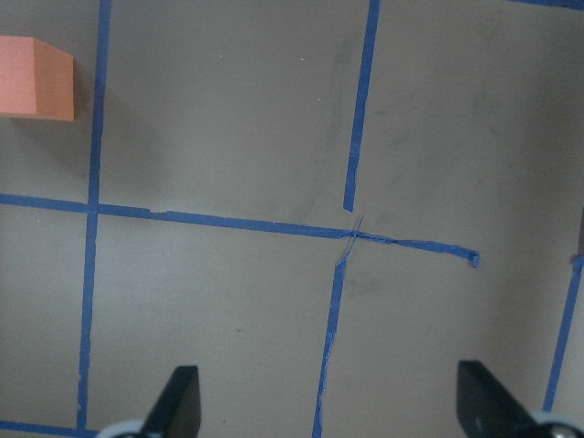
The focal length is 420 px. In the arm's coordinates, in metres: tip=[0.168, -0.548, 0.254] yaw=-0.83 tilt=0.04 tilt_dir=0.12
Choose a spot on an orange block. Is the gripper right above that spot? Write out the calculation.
Orange block: pixel (35, 68)
Where the gripper would land: (302, 261)
Offset right in the image ≈ -0.209 m
Offset up in the image ≈ 0.171 m
Image right, in the arm's axes = (cos(yaw), sin(yaw)) = (cos(-0.83), sin(-0.83)) = (0.675, -0.738)
Image up, in the arm's axes = (-sin(yaw), cos(yaw)) = (0.738, 0.675)
Move = offset right × image right + offset up × image up = -0.209 × (0.675, -0.738) + 0.171 × (0.738, 0.675) = (-0.015, 0.270) m
Target = tip + move = (0.168, -0.548) + (-0.015, 0.270) = (0.153, -0.278) m
Length of the move = √((-0.015)² + 0.270²) = 0.270 m
Lined up (within 0.02 m)? 0.270 ≥ 0.02, so no
